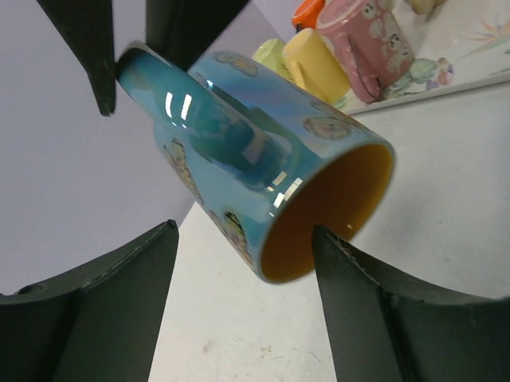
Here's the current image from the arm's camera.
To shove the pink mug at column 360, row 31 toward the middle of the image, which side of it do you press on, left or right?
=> Right
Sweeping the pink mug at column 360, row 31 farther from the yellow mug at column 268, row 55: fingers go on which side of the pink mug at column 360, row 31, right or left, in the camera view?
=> Left
